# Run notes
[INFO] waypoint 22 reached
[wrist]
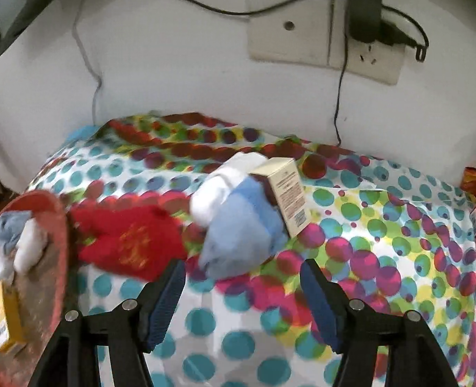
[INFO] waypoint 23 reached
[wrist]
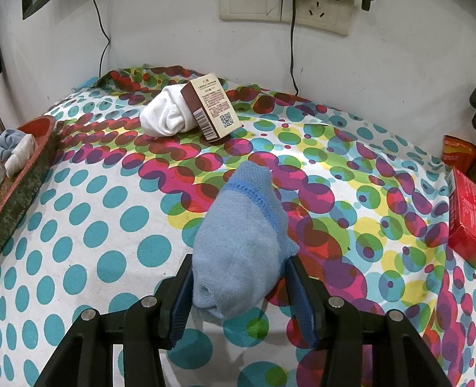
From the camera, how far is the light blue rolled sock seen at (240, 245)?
3.0 in.

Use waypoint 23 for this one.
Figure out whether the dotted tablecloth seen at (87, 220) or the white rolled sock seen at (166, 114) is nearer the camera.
The dotted tablecloth.

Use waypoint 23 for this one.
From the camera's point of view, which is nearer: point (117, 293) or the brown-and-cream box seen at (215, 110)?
Point (117, 293).

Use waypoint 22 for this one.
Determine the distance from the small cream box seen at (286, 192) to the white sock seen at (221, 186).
2.1 in.

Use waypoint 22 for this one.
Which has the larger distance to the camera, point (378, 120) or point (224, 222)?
Point (378, 120).

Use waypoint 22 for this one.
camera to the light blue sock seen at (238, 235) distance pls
5.2 in.

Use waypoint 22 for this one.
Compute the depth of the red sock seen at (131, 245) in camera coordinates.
5.5 in.

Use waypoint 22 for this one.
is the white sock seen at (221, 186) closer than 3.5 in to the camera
No.

